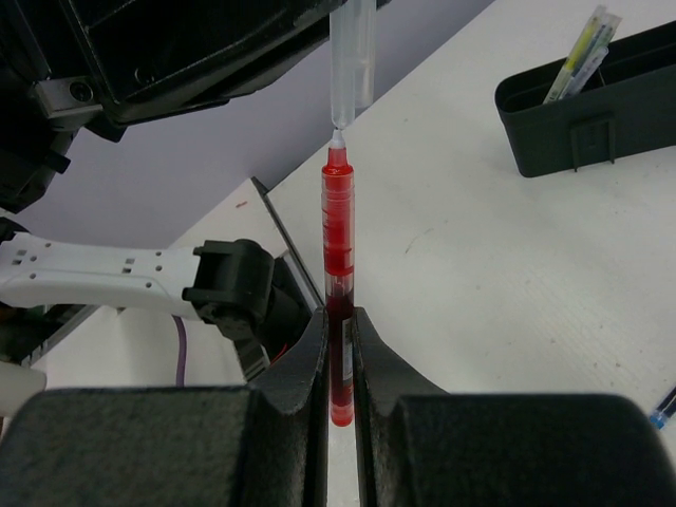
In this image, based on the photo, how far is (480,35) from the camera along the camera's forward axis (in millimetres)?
596

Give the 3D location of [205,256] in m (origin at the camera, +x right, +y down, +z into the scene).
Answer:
(-0.137, -0.004, 0.404)

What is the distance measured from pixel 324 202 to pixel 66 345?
81.2cm

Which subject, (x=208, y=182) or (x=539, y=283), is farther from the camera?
(x=208, y=182)

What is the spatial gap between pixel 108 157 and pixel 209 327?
0.913 feet

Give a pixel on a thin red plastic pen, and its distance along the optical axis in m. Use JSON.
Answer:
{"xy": [338, 227], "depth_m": 0.122}

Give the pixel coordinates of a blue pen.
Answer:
(663, 407)

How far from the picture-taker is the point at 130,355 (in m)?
0.635

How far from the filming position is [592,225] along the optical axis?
0.391m

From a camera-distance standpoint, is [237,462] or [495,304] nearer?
[237,462]

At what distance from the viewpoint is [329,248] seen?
0.415 ft

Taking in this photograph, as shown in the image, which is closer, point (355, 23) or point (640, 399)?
point (355, 23)

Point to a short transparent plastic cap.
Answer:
(351, 63)

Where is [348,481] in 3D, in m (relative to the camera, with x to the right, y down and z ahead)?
(0.002, 0.207, 0.386)

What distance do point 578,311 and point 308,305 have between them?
289 mm

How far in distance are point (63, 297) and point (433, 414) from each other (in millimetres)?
454

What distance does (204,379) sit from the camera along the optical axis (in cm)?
53.5

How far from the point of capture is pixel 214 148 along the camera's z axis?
635 mm

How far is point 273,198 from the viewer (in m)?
0.654

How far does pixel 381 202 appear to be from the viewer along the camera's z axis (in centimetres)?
53.6
